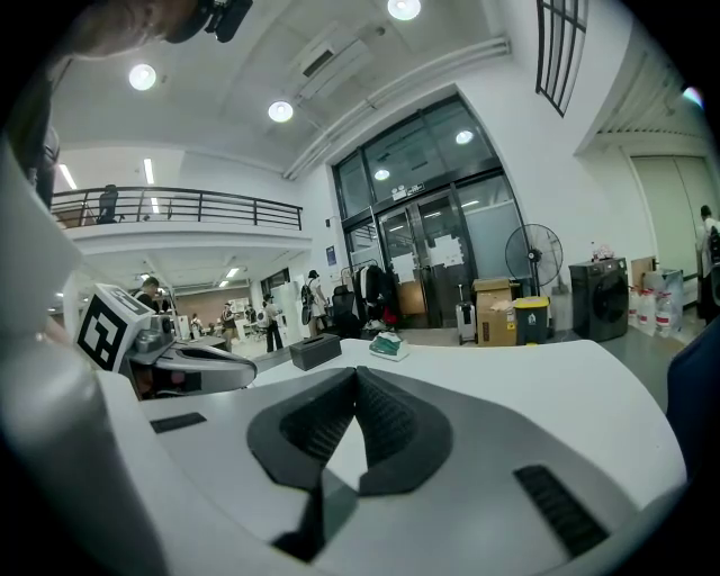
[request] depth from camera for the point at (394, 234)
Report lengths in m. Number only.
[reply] 3.363
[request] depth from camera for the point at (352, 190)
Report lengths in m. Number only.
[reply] 4.002
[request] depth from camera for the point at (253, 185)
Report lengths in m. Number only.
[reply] 3.548
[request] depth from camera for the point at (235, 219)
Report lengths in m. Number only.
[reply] 3.216
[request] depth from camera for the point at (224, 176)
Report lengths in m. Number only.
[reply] 2.943
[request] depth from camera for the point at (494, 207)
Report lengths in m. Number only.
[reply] 2.188
